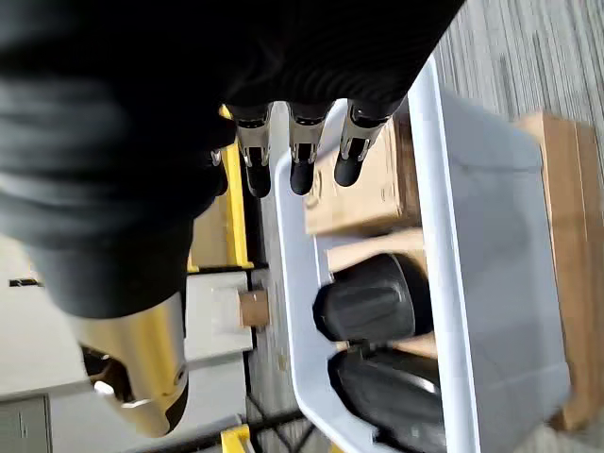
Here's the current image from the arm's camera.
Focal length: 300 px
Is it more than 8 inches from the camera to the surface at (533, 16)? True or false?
true

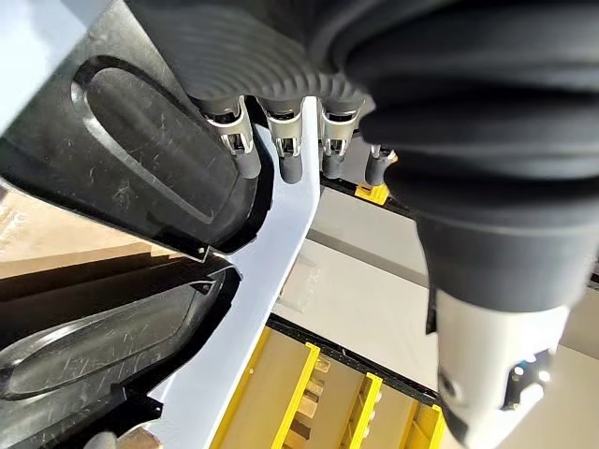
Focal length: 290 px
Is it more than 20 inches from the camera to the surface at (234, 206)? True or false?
false

